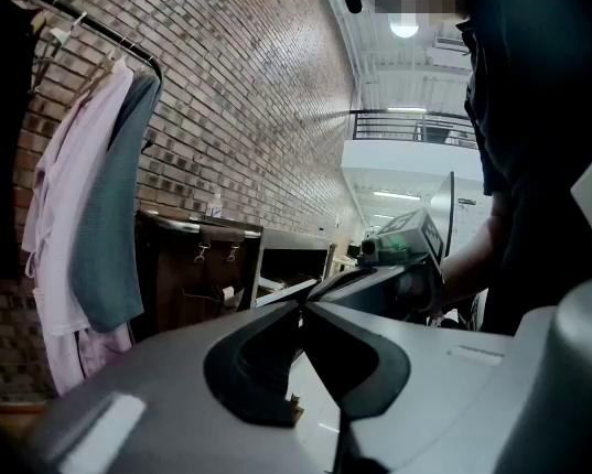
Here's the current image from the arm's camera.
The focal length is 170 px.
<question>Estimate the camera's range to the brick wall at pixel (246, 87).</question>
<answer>822 millimeters.</answer>
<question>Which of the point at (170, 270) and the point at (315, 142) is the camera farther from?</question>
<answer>The point at (315, 142) is further.</answer>
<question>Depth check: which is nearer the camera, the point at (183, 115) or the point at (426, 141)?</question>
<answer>It's the point at (183, 115).</answer>
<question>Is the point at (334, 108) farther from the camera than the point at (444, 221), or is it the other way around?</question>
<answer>The point at (334, 108) is more distant.</answer>
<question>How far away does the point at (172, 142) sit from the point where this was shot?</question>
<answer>About 587 millimeters.</answer>
